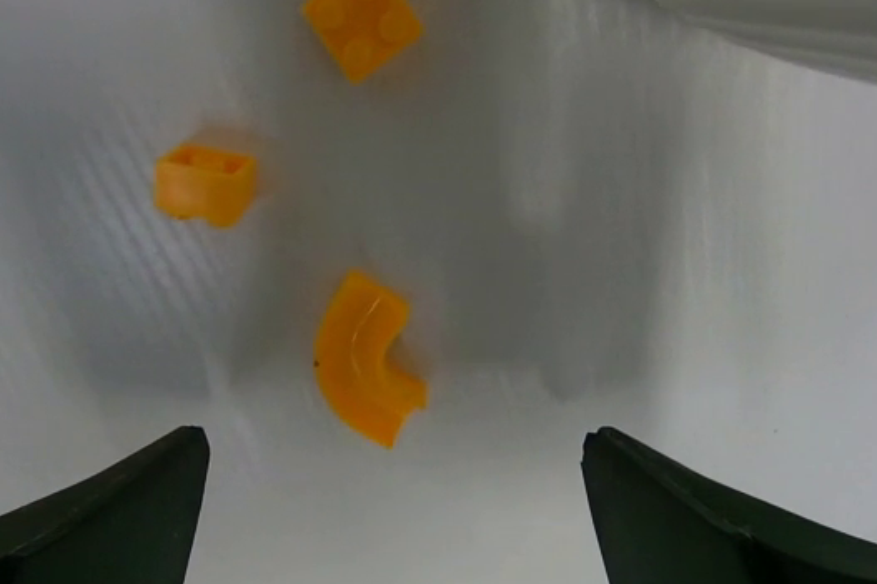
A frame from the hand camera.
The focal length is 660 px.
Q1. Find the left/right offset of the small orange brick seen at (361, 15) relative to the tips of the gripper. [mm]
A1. 4 to the left

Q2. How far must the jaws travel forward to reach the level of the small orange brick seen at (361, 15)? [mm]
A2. 39

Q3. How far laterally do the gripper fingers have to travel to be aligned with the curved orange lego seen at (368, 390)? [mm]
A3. 6 to the left

